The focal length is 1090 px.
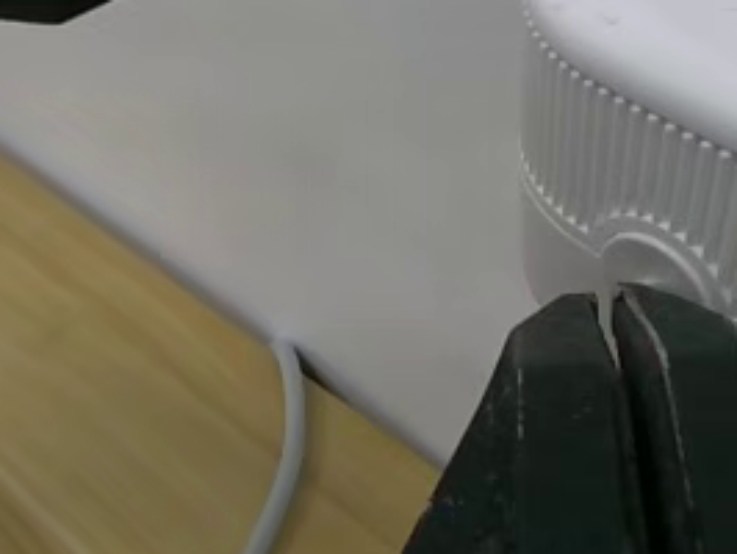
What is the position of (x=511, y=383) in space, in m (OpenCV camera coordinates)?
(0.010, 0.008, 0.078)

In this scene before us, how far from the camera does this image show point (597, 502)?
0.066m

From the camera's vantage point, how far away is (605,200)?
103 millimetres

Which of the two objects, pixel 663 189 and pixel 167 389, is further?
pixel 167 389

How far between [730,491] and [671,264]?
0.037 m

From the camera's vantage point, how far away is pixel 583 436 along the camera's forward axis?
7.1cm

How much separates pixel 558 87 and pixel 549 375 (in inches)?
1.39

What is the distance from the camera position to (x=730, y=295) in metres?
0.096

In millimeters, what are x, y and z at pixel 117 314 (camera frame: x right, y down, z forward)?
(-108, 17, 493)

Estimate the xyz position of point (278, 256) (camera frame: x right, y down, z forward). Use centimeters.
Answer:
(-3.3, -0.8, 42.6)

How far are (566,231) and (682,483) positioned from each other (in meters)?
0.047

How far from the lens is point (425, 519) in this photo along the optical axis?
0.232ft

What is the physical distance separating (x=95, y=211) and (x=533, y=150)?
464 millimetres

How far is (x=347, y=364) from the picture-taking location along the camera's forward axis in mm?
427

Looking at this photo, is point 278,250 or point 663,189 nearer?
point 663,189

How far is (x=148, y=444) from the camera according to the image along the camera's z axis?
0.430 meters

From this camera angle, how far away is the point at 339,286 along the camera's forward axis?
1.314ft

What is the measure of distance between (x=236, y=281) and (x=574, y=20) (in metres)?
0.378

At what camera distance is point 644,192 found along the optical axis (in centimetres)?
9.9
